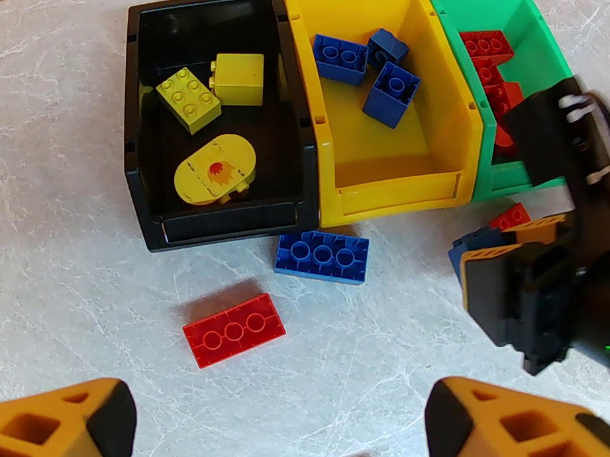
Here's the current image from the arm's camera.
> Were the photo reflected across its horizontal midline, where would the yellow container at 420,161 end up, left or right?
right
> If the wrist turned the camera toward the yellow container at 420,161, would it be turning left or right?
right
